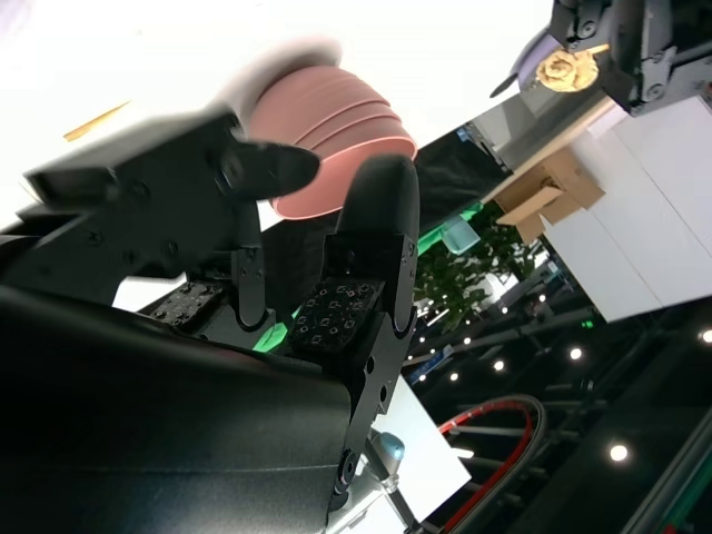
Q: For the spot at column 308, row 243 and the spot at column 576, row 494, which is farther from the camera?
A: The spot at column 576, row 494.
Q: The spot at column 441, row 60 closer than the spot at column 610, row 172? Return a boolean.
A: True
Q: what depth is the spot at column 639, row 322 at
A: 14 ft.
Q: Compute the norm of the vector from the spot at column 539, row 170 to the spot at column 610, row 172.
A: 1 ft.
